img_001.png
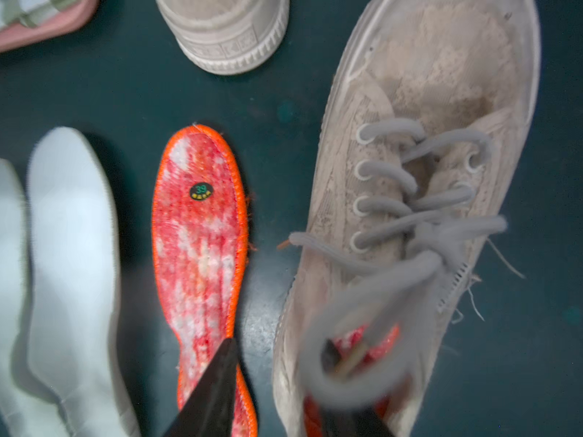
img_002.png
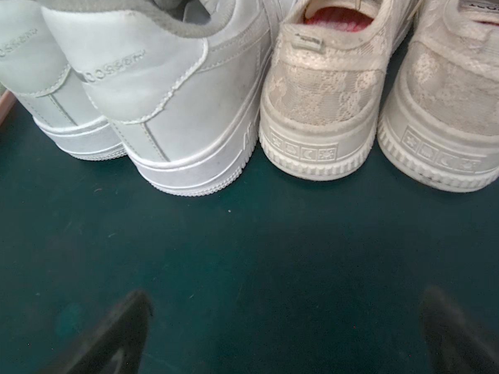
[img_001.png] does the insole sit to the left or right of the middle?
left
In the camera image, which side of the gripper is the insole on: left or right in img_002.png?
right
